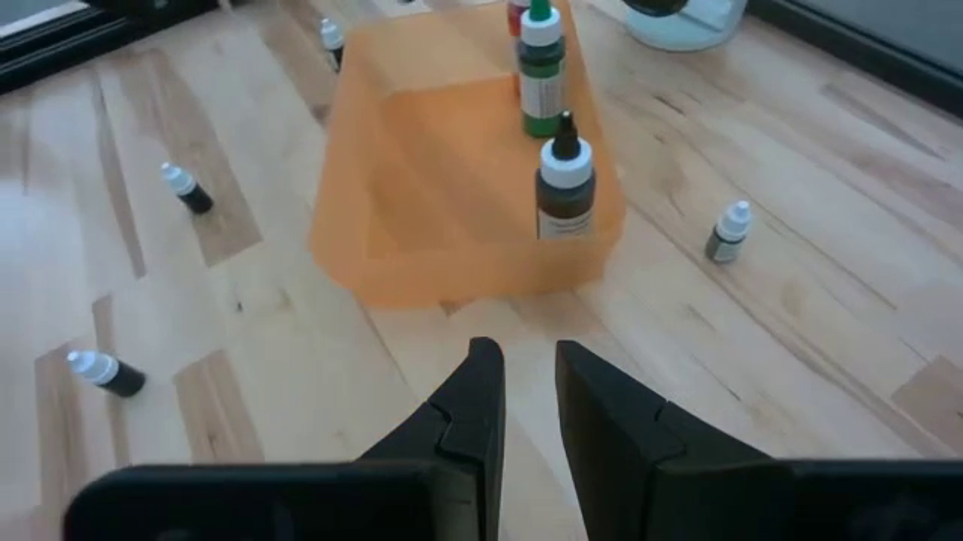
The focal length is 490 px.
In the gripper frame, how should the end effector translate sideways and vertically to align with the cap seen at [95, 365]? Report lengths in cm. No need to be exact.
25 left, 10 down
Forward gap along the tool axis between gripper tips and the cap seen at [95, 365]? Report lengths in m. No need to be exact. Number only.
0.16
